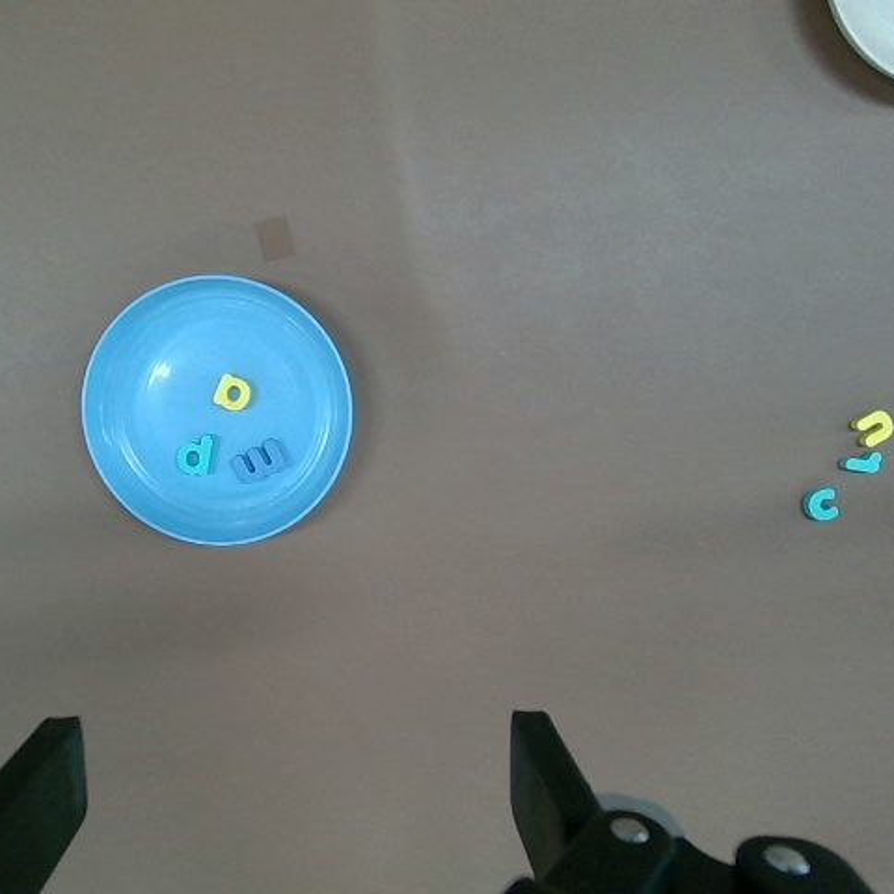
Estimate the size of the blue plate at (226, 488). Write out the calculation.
Physical size ≈ 19.6 cm
Edges: (82, 410), (351, 410)
Apparent size = 351 − 82 = 269 px
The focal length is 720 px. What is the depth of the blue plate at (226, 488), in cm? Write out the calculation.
Distance from the camera = focal length × physical size / apparent size = 720 × 19.6 / 269 = 52.5 cm
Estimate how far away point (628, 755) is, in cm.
58.7
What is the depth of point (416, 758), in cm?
58.9
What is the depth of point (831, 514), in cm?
55.2
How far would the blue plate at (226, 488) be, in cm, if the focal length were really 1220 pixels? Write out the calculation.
Distance from the camera = focal length × physical size / apparent size = 1220 × 19.6 / 269 = 88.9 cm
